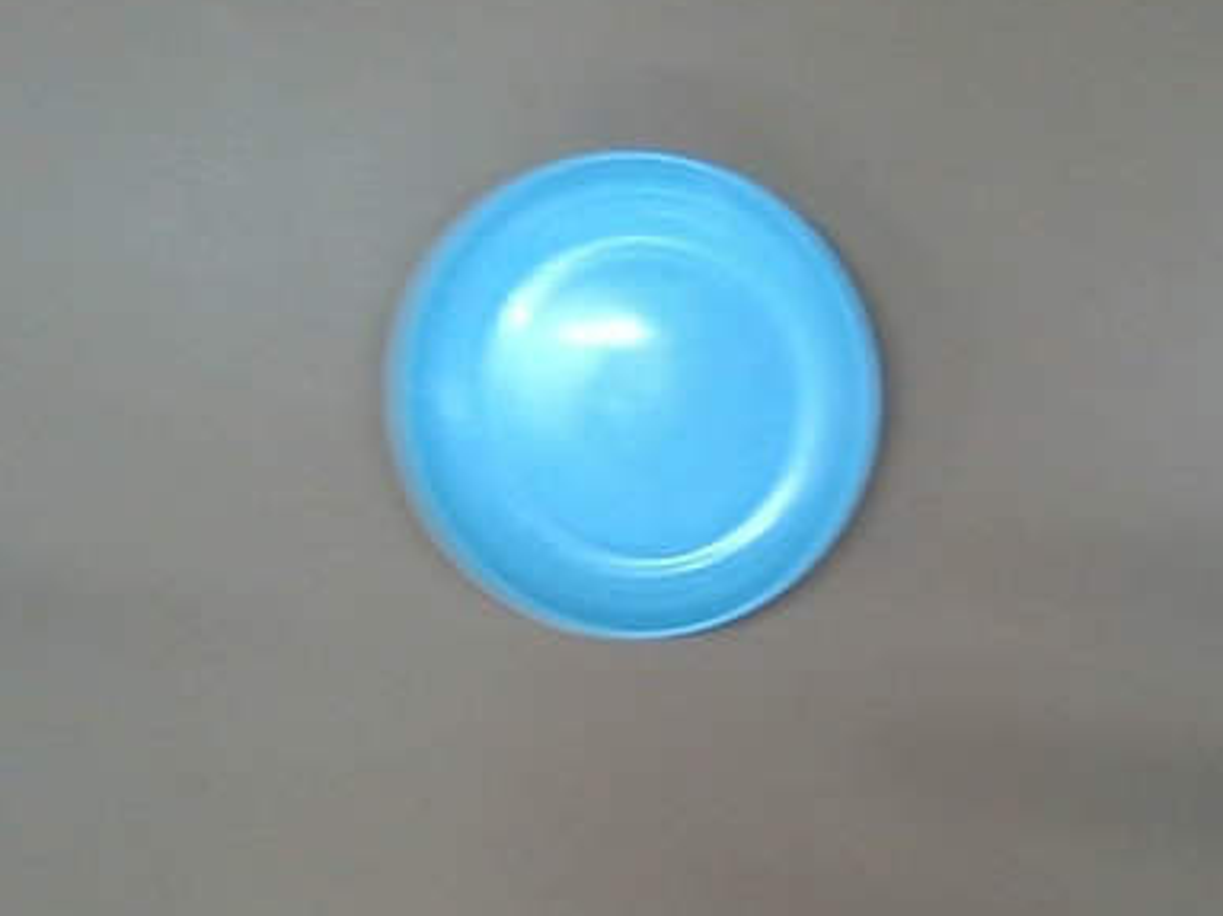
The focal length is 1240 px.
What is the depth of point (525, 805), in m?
0.567
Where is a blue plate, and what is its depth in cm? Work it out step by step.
Position in the image: (637, 394)
Opposite edges: (387, 397), (882, 397)
Size in pixels = 882 - 387 = 495 px
True size ≈ 20.5 cm
Distance from the camera = focal length * true size / size in pixels = 1240 * 20.5 / 495 = 51.4 cm
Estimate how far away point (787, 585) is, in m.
0.524
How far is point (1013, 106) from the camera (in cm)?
50.9
